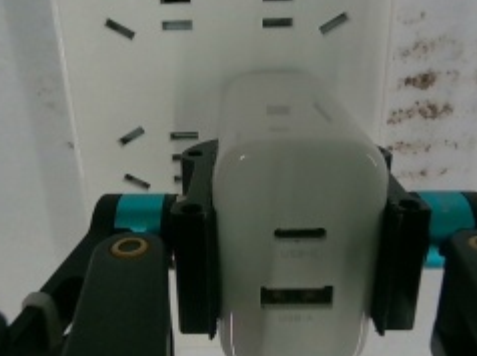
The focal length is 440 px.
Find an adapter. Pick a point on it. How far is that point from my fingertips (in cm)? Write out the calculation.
Where the fingertips would meet: pixel (270, 174), depth ~ 11.2 cm
Adapter: pixel (299, 173), depth ~ 7.2 cm
Ahead = object depth - fingertip depth = 7.2 - 11.2 = -4.0 cm
Right of the fingertips ~ 0.2 cm
Down from the fingertips ~ -0.3 cm
Total distance = sqrt(ahead**2 + right**2 + down**2) = sqrt((-4.0)**2 + 0.2**2 + (-0.3)**2) = 4.0 cm
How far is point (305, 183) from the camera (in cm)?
7.3
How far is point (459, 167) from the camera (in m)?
0.16
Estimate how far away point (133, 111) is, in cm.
11.6
